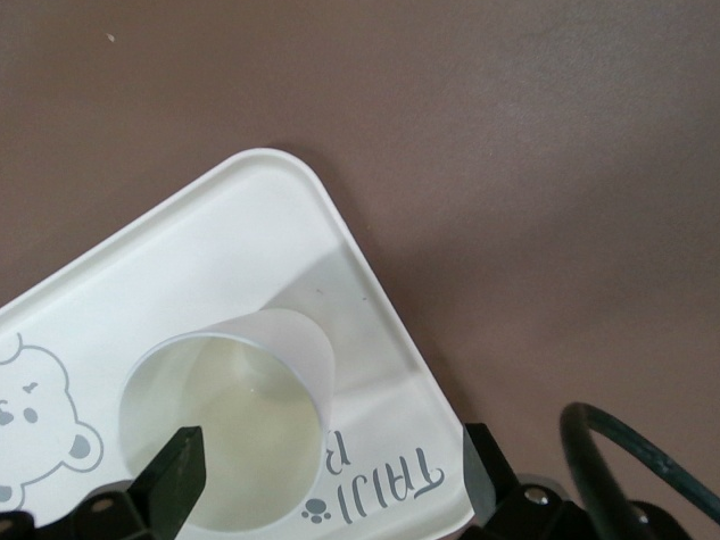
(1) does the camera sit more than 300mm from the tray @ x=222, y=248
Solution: Nope.
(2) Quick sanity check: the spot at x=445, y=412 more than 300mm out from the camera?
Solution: Nope.
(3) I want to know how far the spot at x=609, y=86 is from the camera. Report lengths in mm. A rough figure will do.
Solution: That's 203mm.
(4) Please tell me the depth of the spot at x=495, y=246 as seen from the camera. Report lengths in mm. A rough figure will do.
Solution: The camera is 218mm from the spot at x=495, y=246.
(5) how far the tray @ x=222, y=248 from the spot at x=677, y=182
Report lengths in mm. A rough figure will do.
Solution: 225mm
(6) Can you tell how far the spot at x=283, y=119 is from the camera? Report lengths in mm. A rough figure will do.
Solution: The camera is 221mm from the spot at x=283, y=119.
